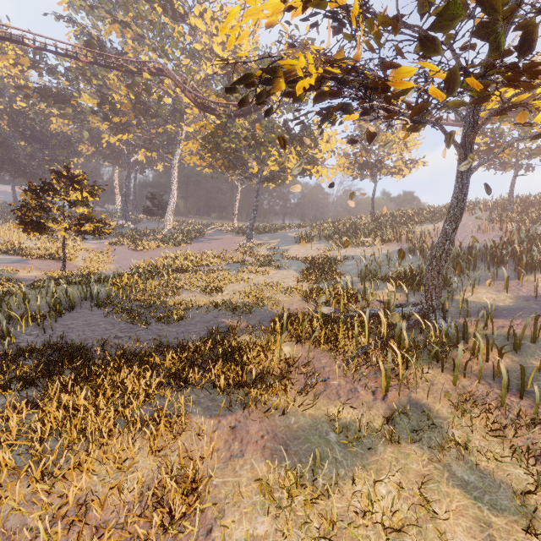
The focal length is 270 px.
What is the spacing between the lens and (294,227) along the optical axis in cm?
4053

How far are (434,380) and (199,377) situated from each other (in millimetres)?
5911

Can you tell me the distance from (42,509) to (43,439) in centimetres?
157

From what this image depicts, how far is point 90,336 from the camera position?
9742 millimetres

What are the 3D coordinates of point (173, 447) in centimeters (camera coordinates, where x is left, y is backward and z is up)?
(184, -514, -337)

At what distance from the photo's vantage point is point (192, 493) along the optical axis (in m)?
4.12

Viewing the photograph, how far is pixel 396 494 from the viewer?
13.7 ft

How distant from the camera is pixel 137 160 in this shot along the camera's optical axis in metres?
74.8

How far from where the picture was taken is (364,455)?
483 centimetres

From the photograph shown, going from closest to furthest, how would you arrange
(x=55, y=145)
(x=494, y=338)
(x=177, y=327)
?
(x=494, y=338)
(x=177, y=327)
(x=55, y=145)

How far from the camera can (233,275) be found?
717 inches

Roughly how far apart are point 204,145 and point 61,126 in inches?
2042

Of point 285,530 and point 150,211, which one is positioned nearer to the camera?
point 285,530

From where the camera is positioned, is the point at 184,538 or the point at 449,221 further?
the point at 449,221

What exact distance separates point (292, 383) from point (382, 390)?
2.11m

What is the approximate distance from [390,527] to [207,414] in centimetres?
377

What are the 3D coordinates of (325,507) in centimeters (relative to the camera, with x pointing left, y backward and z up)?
(-81, -404, -354)

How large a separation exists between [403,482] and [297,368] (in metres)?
3.46

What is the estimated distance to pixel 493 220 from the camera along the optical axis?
2277 cm

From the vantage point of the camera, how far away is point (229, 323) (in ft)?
34.6

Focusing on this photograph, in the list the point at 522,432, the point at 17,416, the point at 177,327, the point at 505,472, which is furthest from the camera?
the point at 177,327

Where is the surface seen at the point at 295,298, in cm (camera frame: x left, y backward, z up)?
(-119, -1289, -135)

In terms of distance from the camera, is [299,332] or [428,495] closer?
[428,495]
